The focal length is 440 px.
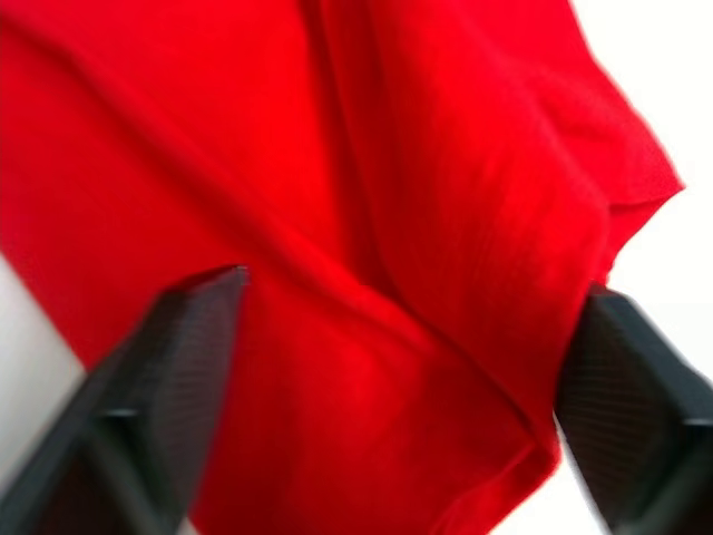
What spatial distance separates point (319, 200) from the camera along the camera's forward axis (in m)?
0.106

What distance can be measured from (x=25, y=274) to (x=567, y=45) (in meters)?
0.156

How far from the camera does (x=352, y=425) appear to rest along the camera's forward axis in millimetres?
92

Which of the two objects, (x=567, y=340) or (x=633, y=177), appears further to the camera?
(x=633, y=177)

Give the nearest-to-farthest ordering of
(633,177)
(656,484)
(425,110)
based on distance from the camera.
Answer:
(656,484)
(425,110)
(633,177)

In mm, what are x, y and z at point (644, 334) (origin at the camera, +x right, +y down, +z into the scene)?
(44, 10, 66)

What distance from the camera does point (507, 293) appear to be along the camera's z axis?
0.251 ft

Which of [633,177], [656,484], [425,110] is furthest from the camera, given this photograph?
[633,177]

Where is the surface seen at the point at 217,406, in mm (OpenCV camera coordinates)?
(-25, 25, 78)

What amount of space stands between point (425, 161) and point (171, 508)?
0.074m

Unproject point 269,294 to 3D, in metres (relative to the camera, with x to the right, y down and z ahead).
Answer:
(-0.020, 0.007, 0.098)

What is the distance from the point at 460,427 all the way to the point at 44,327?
0.091 meters

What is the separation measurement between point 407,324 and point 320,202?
3.6 cm

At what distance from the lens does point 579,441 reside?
7.1cm

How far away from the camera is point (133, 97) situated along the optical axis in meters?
0.102

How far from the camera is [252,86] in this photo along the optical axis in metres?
0.114

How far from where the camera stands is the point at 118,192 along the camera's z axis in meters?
0.100

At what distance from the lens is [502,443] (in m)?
0.085

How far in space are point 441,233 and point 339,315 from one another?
0.029 metres

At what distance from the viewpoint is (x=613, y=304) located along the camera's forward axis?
6.8cm

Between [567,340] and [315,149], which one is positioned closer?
[567,340]

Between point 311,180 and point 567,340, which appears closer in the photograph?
point 567,340
